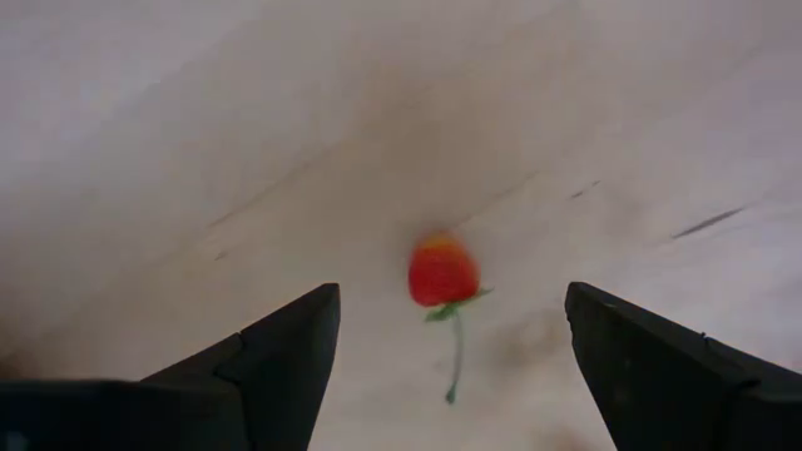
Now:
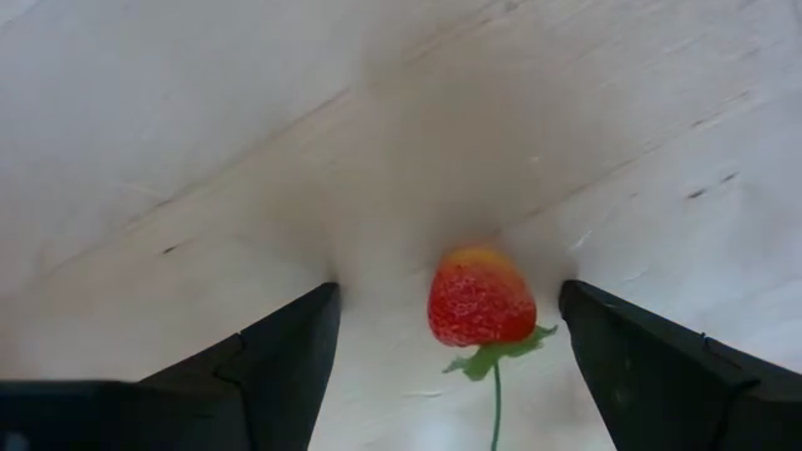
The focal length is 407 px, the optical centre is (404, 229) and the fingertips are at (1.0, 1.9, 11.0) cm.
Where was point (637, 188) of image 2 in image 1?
[538, 192]
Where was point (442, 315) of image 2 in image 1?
[416, 280]
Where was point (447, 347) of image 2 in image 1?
[422, 307]
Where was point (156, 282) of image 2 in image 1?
[210, 279]
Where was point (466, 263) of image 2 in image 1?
[432, 246]
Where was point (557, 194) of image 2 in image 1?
[489, 199]
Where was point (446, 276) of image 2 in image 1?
[419, 256]
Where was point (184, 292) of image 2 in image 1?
[230, 285]
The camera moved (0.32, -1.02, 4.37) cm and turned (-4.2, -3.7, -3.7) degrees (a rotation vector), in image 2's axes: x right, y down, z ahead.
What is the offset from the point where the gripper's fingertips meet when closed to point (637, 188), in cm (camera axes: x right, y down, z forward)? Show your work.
In image 1: (538, 192)
Lens distortion: small
With the camera's turn undone = (538, 192) rotated by (4.2, 3.7, 3.7) degrees = (572, 170)
Shift in x = 572 - 637 = -65 px
Pixels from centre = 572 - 404 = 168 px
Depth = (focal length · move right - pixels from centre · move ahead) / shift = (407 · 0.32 - 168 · 4.37) / (-65) = (130.24 - 734.16) / (-65) = -603.92 / (-65) = 9.3 cm
Right of the camera = (x - centre x) · depth / focal length = (637 - 404) · 9.3 / 407 = 5.3 cm
Down from the camera = (y - centre y) · depth / focal length = (188 - 229) · 9.3 / 407 = -0.9 cm
From the fingertips = (right, down, depth) - fingertips = (5.3, -0.9, 9.3) - (1.0, 1.9, 11.0) = (4.3, -2.8, -1.7) cm
Between the fingers? no
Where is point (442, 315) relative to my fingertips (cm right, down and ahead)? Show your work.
In image 1: (416, 280)
Lens distortion: small
With the camera's turn undone = (416, 280) rotated by (4.2, 3.7, 3.7) degrees = (440, 252)
Shift in y = 252 - 315 = -63 px
Pixels from centre = 252 - 229 = 23 px
Depth = (focal length · move down - pixels from centre · move ahead) / shift = (407 · (-1.02) - 23 · 4.37) / (-63) = (-415.14 - 100.51) / (-63) = -515.65 / (-63) = 8.2 cm
Right of the camera = (x - centre x) · depth / focal length = (442 - 404) · 8.2 / 407 = 0.8 cm
Down from the camera = (y - centre y) · depth / focal length = (315 - 229) · 8.2 / 407 = 1.7 cm
From the fingertips = (right, down, depth) - fingertips = (0.8, 1.7, 8.2) - (1.0, 1.9, 11.0) = (-0.2, -0.2, -2.8) cm
Between the fingers? maybe
